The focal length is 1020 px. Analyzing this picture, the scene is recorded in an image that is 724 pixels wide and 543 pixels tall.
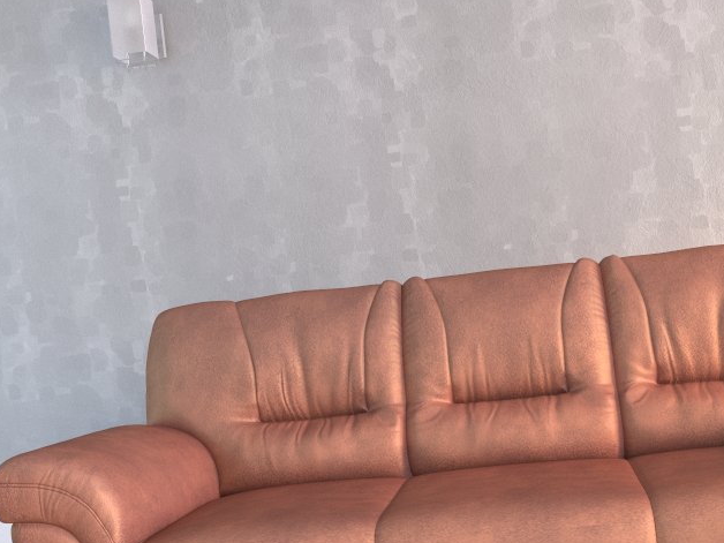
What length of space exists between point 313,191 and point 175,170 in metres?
0.54

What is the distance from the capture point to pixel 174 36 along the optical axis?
3.97 m

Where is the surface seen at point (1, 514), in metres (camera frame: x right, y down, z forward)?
(-0.75, 0.51, 2.16)

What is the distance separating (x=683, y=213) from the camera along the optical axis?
3.63m

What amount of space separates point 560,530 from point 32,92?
2.92 m

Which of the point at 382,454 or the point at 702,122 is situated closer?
the point at 382,454

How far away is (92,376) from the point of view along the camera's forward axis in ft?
13.1

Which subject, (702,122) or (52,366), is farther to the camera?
(52,366)

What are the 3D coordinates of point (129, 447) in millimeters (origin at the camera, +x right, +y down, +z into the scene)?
(-551, 420, 2441)

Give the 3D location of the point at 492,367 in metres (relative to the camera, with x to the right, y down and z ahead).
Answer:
(0.35, 0.25, 2.69)

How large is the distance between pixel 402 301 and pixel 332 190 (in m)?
1.07

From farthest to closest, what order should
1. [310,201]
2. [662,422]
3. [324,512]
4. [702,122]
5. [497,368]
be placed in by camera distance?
[310,201] > [702,122] > [497,368] > [662,422] > [324,512]

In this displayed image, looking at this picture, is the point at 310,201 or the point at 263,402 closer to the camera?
the point at 263,402

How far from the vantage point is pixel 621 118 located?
12.1 feet

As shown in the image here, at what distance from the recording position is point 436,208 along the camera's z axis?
12.4 ft

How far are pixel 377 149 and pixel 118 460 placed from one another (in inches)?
73.2

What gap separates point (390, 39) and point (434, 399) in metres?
1.64

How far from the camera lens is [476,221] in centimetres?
375

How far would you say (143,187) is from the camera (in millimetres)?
3972

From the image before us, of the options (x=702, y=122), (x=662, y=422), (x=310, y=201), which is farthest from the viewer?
(x=310, y=201)

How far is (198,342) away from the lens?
2.88 meters

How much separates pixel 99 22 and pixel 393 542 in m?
2.70

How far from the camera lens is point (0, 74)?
4080 millimetres
